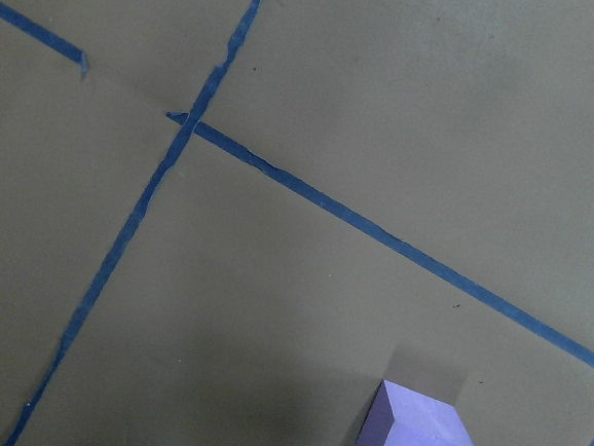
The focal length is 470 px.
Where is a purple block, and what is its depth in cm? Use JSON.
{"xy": [409, 426], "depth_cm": 31.0}
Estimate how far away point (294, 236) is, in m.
0.355
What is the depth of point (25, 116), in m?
0.344
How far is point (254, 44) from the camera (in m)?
0.341
